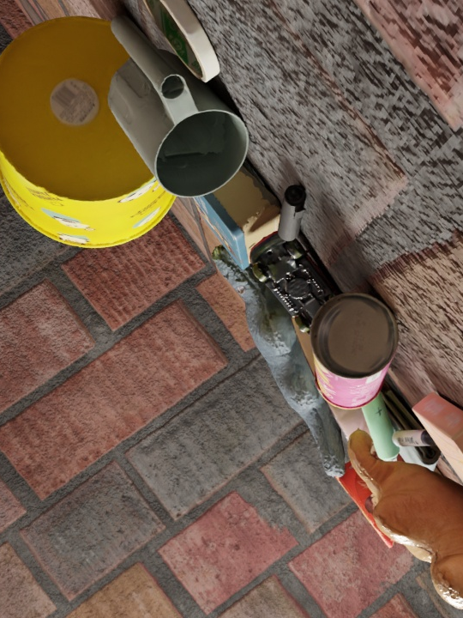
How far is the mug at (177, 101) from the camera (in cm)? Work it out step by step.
Opposite edges: (111, 24), (247, 155)
Real span ≈ 15.3 cm
Span in the image = √((247 - 111)² + (155 - 24)²) = 189 px
Focal length ≈ 790 px
Distance from the camera = focal length × real span / span in the image = 790 × 15.3 / 189 = 64.0 cm
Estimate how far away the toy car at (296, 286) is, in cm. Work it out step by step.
Opposite edges: (260, 241), (322, 306)
Real span ≈ 8.7 cm
Span in the image = √((322 - 260)² + (306 - 241)²) = 90 px
Distance from the camera = focal length × real span / span in the image = 790 × 8.7 / 90 = 76.4 cm
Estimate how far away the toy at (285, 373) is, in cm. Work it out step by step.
Opposite edges: (222, 247), (339, 476)
Real span ≈ 35.8 cm
Span in the image = √((339 - 222)² + (476 - 247)²) = 257 px
Distance from the camera = focal length × real span / span in the image = 790 × 35.8 / 257 = 110.0 cm
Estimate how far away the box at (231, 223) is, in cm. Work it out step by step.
Opposite edges: (192, 198), (249, 264)
Real span ≈ 8.8 cm
Span in the image = √((249 - 192)² + (264 - 198)²) = 87 px
Distance from the camera = focal length × real span / span in the image = 790 × 8.8 / 87 = 79.9 cm
